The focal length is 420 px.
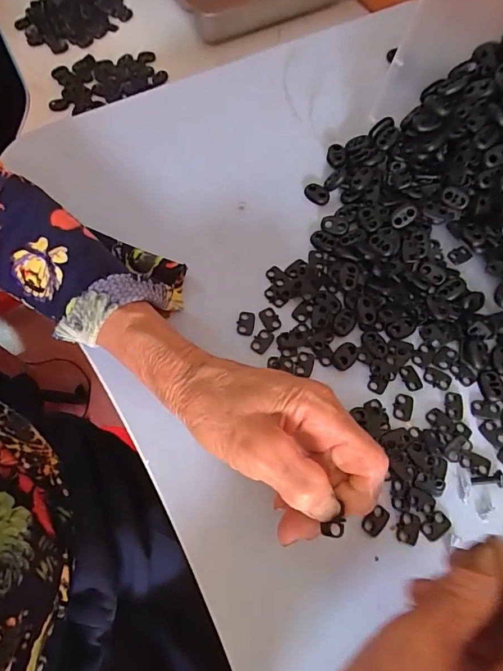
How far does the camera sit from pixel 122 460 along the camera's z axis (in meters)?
0.42

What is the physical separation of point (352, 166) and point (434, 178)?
0.06m

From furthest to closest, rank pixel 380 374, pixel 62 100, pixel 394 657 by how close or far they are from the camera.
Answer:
pixel 62 100 → pixel 380 374 → pixel 394 657

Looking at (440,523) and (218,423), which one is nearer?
(218,423)

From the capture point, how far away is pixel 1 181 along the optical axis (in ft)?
0.89

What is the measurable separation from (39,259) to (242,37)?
19.12 inches

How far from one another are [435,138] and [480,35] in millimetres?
98

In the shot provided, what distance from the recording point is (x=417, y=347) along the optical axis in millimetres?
304

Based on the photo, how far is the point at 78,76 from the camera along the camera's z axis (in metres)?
0.52

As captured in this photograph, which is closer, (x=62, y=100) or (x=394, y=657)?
(x=394, y=657)

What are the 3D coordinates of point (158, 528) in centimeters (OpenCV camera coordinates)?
(-9.0, 18.6, 40.0)

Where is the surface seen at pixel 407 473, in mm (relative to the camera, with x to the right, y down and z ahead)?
(97, 87, 266)

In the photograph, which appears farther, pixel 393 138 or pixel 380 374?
pixel 393 138

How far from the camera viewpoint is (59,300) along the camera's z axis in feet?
0.86

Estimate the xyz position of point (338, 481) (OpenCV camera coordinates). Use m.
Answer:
(0.045, 0.077, 0.222)

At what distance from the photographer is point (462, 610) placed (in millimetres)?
173

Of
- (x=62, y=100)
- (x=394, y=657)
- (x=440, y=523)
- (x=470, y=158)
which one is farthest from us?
(x=62, y=100)

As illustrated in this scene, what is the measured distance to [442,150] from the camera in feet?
1.09

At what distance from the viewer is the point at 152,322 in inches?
9.80

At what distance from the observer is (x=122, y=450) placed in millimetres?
437

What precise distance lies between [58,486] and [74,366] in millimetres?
767

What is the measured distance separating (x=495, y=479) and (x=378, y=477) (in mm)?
108

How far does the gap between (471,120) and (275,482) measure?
0.30 meters
